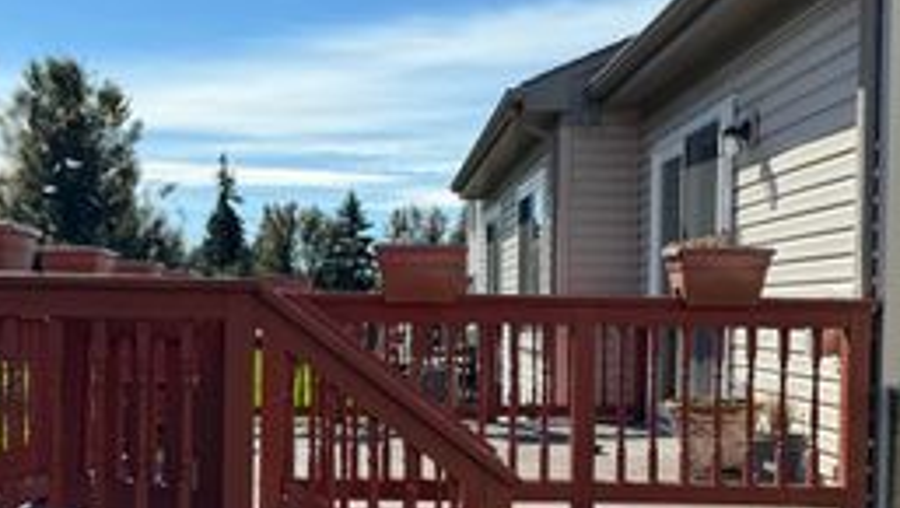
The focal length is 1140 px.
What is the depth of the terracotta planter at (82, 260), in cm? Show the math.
Opposite edges: (38, 257), (118, 258)
True span ≈ 31.1 cm
Apparent span = √((118 - 38)² + (258 - 257)²) = 80 px
Distance from the camera = focal length · true span / apparent span = 1140 · 31.1 / 80 = 443.2 cm
